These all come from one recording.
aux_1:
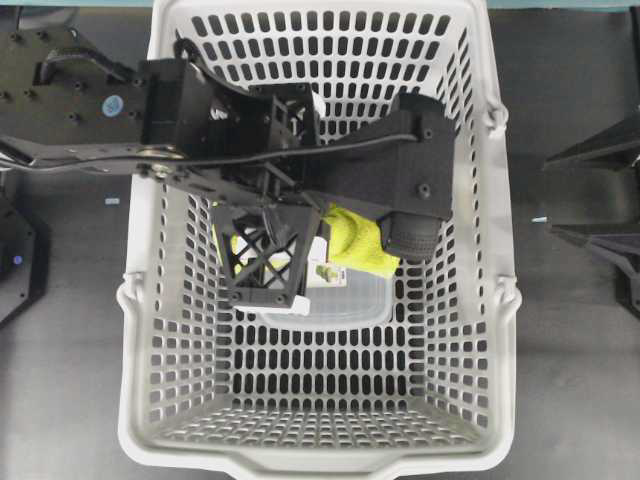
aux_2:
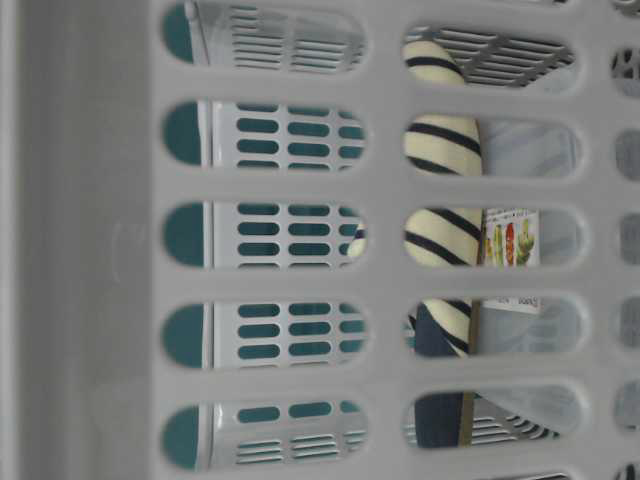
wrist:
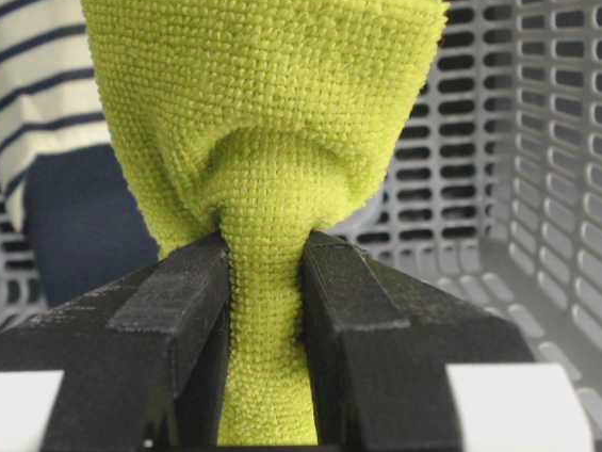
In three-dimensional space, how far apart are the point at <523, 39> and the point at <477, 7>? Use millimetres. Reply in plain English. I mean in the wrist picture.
Straight line: 38mm.

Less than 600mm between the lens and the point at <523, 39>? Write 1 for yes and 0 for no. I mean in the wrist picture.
1

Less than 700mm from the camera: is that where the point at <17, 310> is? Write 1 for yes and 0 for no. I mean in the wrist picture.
1

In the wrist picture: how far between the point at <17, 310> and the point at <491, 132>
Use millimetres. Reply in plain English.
About 336mm apart.

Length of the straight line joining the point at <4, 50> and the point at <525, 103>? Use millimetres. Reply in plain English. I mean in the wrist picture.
Somewhere around 297mm.

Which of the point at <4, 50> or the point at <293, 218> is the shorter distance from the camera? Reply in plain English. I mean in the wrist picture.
The point at <293, 218>, I think.

